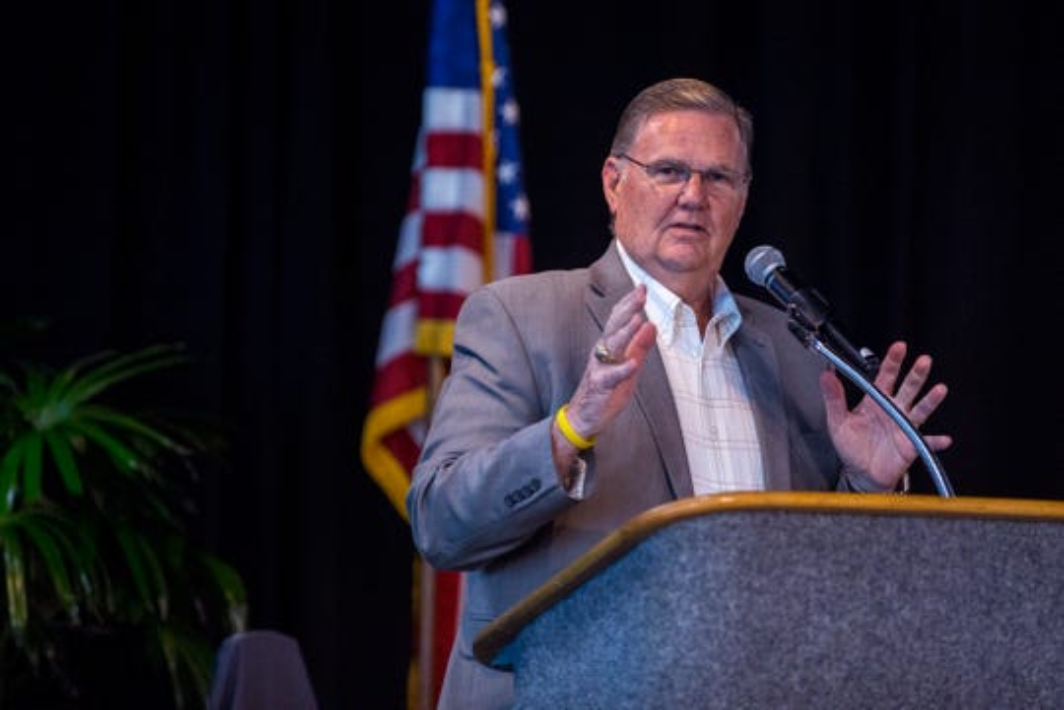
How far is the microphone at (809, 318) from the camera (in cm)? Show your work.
Opposite edges: (750, 250), (874, 375)
Physical size parallel to the image plane ~ 17.6 cm
Size in pixels = sqrt((874 - 750)**2 + (375 - 250)**2) = 176 px
Focal length ~ 5380 px
Distance from the camera = focal length * physical size / size in pixels = 5380 * 17.6 / 176 = 538.0 cm
